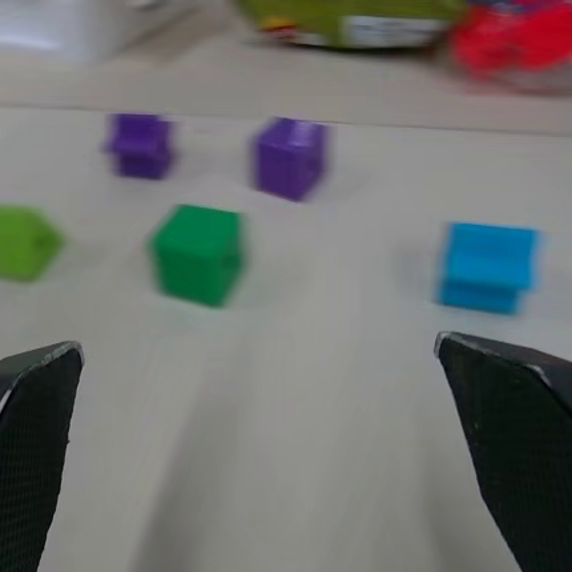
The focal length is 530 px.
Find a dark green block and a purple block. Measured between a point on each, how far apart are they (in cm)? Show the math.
Dark green block: pixel (197, 246), depth ≈ 20.4 cm
Purple block: pixel (291, 145), depth ≈ 25.9 cm
Difference in the image plane ≈ 7.3 cm
Depth difference = 25.9 − 20.4 = 5.5 cm
Total distance = √(difference in the image plane² + depth difference²) = √(7.3² + 5.5²) = 9.1 cm
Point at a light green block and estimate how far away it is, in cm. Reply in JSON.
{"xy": [16, 240], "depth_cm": 23.0}
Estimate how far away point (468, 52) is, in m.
0.361
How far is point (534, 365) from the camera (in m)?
0.073
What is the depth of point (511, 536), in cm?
7.9
